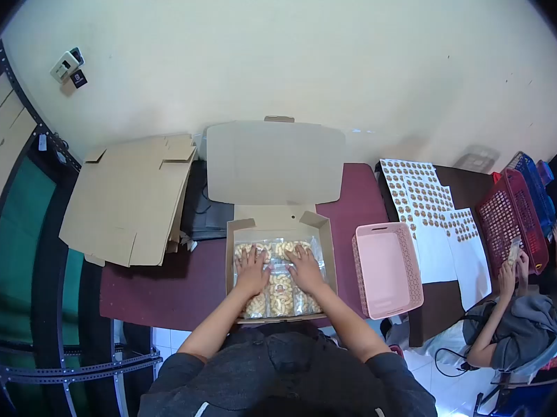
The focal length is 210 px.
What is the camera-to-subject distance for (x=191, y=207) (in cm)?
75.2

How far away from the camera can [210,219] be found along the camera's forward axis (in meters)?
0.72

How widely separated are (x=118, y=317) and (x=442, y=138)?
5.241 feet

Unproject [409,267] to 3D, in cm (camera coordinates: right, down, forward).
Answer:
(49.2, 21.9, 67.2)

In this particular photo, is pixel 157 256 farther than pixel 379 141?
No

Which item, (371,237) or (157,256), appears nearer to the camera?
(157,256)

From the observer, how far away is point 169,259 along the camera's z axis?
2.231 ft

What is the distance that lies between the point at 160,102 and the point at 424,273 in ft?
3.89

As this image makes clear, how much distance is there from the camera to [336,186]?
0.79 meters

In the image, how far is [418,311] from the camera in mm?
573

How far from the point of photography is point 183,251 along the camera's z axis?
0.70 m

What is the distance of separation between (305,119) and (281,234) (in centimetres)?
42.0

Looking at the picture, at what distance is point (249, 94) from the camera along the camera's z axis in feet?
2.17

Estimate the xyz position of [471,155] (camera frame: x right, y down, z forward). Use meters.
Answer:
(1.184, -0.333, 0.875)

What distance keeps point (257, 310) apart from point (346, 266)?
362 mm

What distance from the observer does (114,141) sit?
0.62 metres

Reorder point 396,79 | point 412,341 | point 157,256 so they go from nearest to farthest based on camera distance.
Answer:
1. point 157,256
2. point 412,341
3. point 396,79

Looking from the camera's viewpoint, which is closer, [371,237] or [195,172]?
[371,237]

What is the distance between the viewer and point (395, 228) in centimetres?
73.1

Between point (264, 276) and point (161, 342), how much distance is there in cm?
119.0

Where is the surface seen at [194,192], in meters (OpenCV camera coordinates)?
(-0.322, -0.061, 0.777)

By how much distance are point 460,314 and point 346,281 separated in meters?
0.56

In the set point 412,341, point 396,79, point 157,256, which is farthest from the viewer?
point 396,79
